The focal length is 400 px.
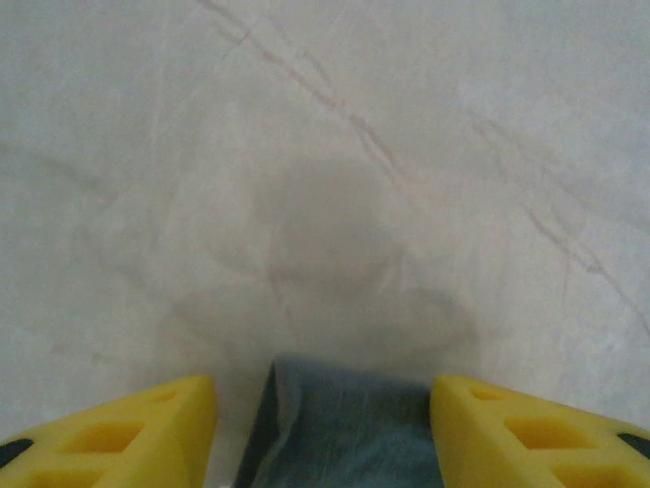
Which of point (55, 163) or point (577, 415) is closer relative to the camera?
point (577, 415)

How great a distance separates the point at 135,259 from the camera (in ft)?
0.302

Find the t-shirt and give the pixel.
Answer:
[345,432]

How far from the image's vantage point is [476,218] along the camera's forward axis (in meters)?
0.092

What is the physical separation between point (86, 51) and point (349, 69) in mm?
58

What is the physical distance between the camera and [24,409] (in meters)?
0.095

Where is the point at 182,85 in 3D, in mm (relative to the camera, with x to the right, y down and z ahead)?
(-31, -36, 88)

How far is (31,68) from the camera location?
88 millimetres

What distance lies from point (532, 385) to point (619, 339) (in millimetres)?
24

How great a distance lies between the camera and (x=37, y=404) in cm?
9.5

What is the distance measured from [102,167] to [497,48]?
0.305ft

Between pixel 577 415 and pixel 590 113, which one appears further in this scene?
pixel 590 113

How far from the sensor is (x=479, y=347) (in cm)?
9.5

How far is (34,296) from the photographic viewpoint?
93mm

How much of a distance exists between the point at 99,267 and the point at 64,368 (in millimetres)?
26

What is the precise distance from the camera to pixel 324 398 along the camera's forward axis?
9.5 centimetres

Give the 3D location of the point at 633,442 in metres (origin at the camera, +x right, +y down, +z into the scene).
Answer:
(0.049, 0.031, 0.061)
